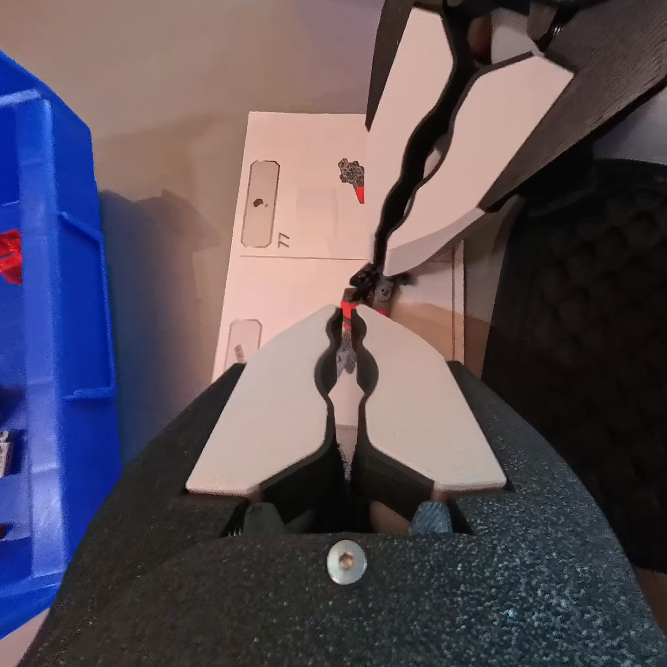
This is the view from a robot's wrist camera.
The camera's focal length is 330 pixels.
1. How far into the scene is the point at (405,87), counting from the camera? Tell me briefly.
Looks like 0.121 metres.
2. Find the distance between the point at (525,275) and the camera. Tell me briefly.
It's about 0.154 metres away.
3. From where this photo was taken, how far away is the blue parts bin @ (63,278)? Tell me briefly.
That's 0.138 metres.
